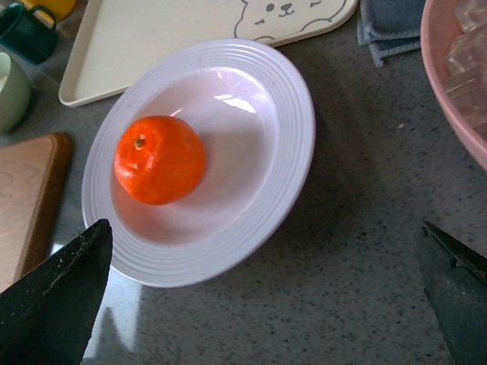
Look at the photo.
Query: The pink tub at (481, 63) never gets reached by a sideways scan starting at the image centre if the scan goes which way, left or right?
Result: Left.
Query: Does the pink tub at (481, 63) come before or after the image centre in a right-to-left scan?
Result: Before.
Query: Which of the gripper's sides, right or left, faces away from the orange at (161, 159) from the wrist camera's view?
Result: Right.
Query: Hit the orange at (161, 159) sideways toward the nearest side edge of the frame. Which way is that, right or left?
Result: Left.
